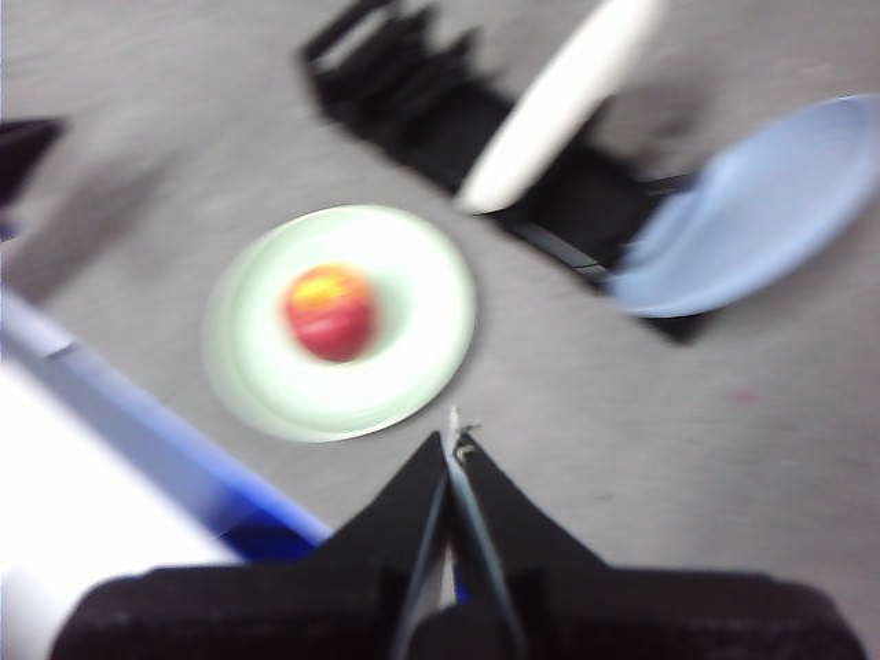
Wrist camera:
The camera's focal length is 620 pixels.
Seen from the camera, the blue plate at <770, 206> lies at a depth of 43.7 cm.
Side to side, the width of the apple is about 6.7 cm.
